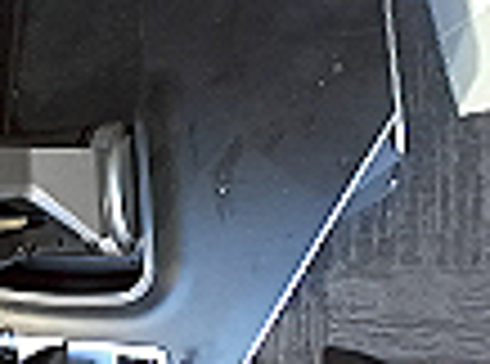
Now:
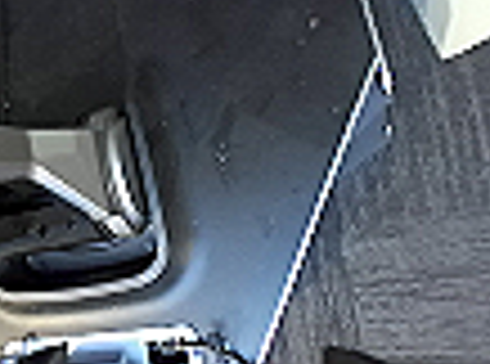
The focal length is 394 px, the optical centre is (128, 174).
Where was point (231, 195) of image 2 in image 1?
[225, 228]
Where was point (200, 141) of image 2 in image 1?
[203, 169]
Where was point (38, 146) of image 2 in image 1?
[38, 165]
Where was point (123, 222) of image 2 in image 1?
[114, 244]
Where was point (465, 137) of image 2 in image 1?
[468, 193]
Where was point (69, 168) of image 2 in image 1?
[67, 189]
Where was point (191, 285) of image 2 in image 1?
[172, 309]
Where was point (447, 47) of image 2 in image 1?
[467, 102]
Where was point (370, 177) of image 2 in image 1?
[367, 218]
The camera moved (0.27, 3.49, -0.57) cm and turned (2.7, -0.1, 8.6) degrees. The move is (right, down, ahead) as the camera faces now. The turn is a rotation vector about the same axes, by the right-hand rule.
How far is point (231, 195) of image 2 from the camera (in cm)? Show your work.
In image 1: (225, 228)
Lens distortion: small
Corrected for the turn = (225, 228) rotated by (-2.7, 0.1, -8.6) degrees = (235, 232)
Shift in y = 232 − 195 = 37 px
Pixels from centre = 232 − 174 = 58 px
Depth = (focal length × move down − pixels from centre × move ahead) ÷ shift = (394 × 3.49 − 58 × (-0.57)) ÷ 37 = (1375.06 − (-33.06)) ÷ 37 = 1408.12 ÷ 37 = 38.1 cm
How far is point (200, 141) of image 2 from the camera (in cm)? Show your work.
In image 1: (203, 169)
Lens distortion: small
Corrected for the turn = (203, 169) rotated by (-2.7, 0.1, -8.6) degrees = (203, 176)
Shift in y = 176 − 141 = 35 px
Pixels from centre = 176 − 174 = 2 px
Depth = (focal length × move down − pixels from centre × move ahead) ÷ shift = (394 × 3.49 − 2 × (-0.57)) ÷ 35 = (1375.06 − (-1.14)) ÷ 35 = 1376.2 ÷ 35 = 39.3 cm
